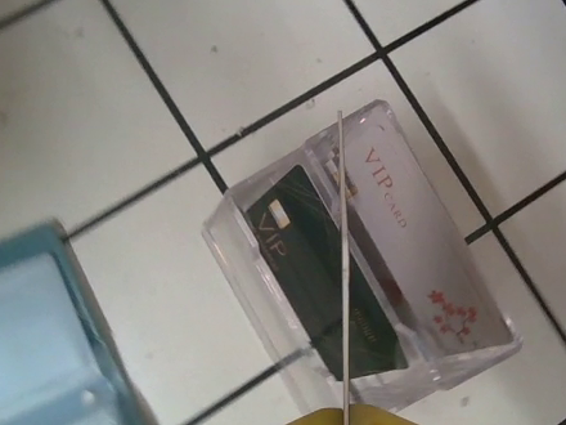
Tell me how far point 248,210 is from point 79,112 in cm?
10.4

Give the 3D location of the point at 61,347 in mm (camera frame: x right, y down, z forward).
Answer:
(-96, 59, 228)

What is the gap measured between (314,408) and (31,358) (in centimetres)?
12.4

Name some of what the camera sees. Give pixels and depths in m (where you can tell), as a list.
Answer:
- clear plastic box (229, 249)
- thin credit card (309, 271): 0.194 m
- pale grey VIP card (418, 242): 0.181 m

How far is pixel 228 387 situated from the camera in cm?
22.7

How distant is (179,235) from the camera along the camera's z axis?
0.779 ft

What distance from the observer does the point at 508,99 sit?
0.248 m

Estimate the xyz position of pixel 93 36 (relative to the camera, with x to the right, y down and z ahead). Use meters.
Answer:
(-0.087, -0.081, 0.250)

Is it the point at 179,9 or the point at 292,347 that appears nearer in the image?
the point at 292,347

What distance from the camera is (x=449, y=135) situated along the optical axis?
9.64 inches

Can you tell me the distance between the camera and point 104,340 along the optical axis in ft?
0.754

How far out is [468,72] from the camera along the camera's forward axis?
0.250 meters

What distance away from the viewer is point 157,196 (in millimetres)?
240

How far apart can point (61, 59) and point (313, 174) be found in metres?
0.140

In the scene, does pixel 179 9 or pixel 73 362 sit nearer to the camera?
pixel 73 362

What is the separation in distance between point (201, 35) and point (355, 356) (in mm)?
165

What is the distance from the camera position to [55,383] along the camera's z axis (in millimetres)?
224
